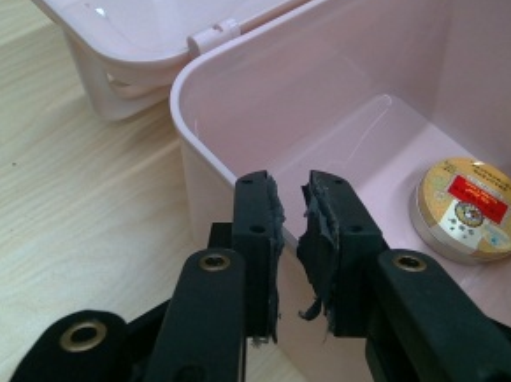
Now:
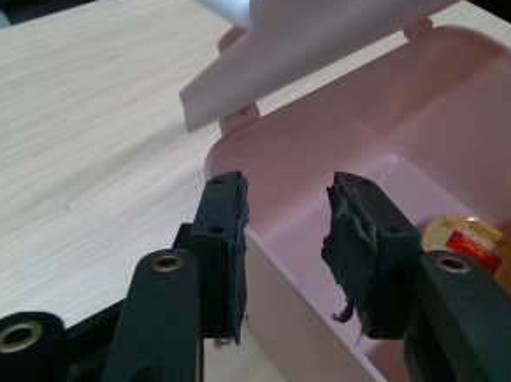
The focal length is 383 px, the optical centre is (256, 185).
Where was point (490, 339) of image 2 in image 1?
on the gripper
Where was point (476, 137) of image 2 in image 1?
[484, 70]
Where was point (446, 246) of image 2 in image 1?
[449, 193]
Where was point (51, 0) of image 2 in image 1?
out of view
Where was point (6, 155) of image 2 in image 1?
out of view
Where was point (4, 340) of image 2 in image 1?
on the gripper
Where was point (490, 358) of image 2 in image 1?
on the gripper
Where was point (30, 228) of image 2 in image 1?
out of view
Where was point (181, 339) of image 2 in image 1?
on the gripper
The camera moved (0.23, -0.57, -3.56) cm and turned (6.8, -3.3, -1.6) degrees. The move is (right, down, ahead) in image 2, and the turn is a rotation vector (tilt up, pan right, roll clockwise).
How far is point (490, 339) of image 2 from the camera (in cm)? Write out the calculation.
Match in image 1: it moves with the camera, so can't triangulate
Depth by eye: about 5.2 cm
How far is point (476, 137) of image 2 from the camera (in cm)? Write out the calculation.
Match in image 1: (484, 70)
Lens distortion: small
Without the rotation = (484, 70) rotated by (-6.8, 3.3, 1.6) degrees = (511, 122)
Shift in x = 511 - 476 = 35 px
Pixels from centre = 511 - 256 = 255 px
Depth = (focal length * move right - pixels from centre * move ahead) / shift = (383 * 0.23 - 255 * (-3.56)) / 35 = (88.09 - (-907.8)) / 35 = 995.89 / 35 = 28.5 cm
